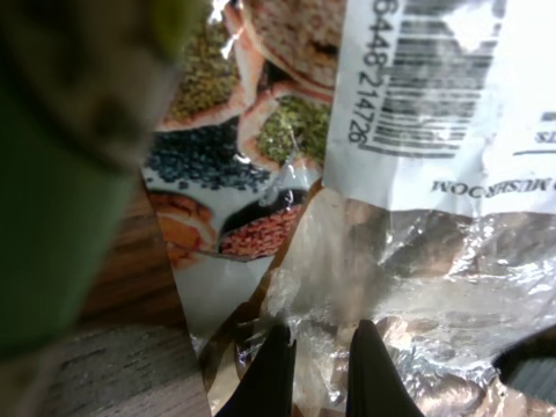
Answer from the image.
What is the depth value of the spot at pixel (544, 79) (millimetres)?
66 millimetres
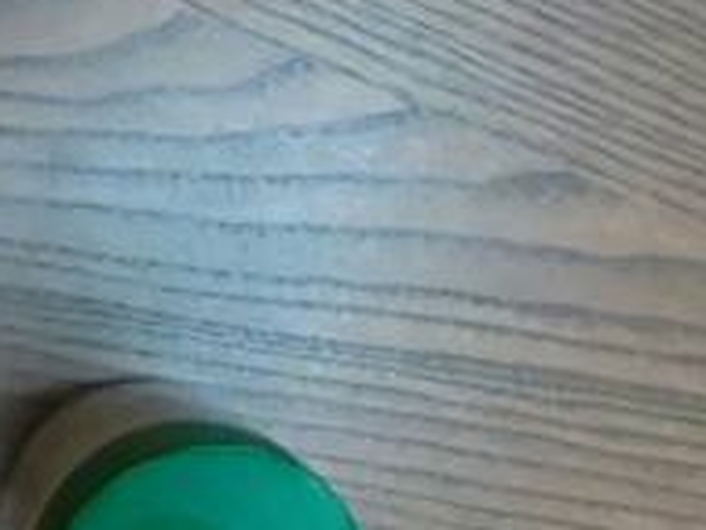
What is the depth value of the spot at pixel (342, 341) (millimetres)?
314 millimetres
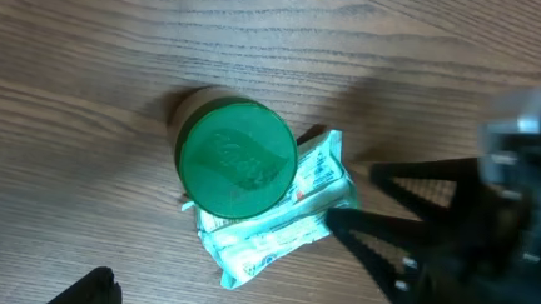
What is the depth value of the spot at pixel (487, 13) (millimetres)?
339 millimetres
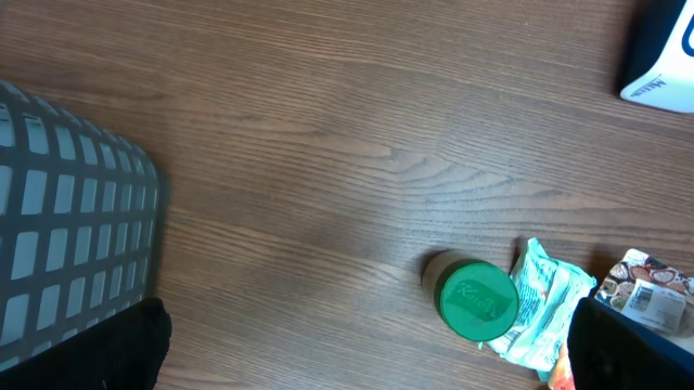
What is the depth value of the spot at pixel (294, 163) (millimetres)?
386 millimetres
